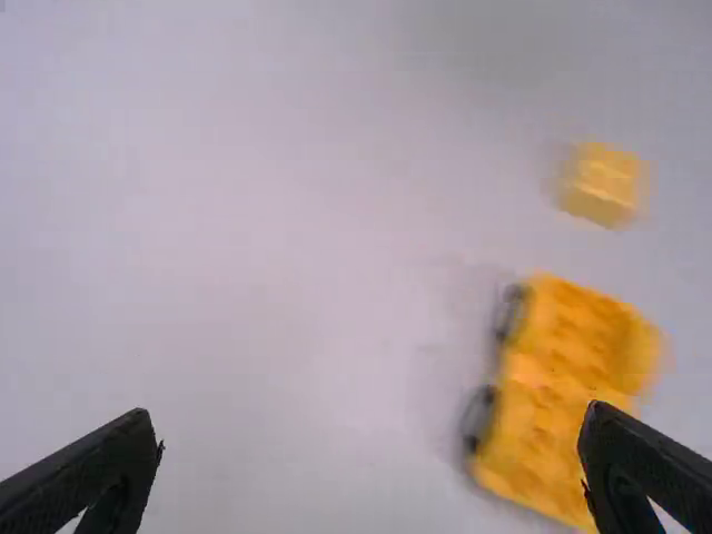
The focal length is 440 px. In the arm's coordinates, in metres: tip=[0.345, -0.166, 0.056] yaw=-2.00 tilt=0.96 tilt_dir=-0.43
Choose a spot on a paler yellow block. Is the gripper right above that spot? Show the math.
Paler yellow block: at (604, 188)
Spot straight below the gripper: (366, 465)
Error right in the picture ≈ 0.123 m
Error up in the picture ≈ 0.128 m
Picture right, in the arm's axes = (cos(yaw), sin(yaw)) = (cos(-2.00), sin(-2.00)) = (-0.416, -0.909)
Picture up, in the arm's axes = (-sin(yaw), cos(yaw)) = (0.909, -0.416)
Move = error right * picture right + error up * picture up = 0.123 * (-0.416, -0.909) + 0.128 * (0.909, -0.416) = (0.065, -0.165) m
Goal = tip + move = (0.345, -0.166) + (0.065, -0.165) = (0.410, -0.331) m
Distance to move = sqrt(0.065^2 + (-0.165)^2) = 0.177 m
Lined up (within 0.02 m)? 0.177 >= 0.02, so no
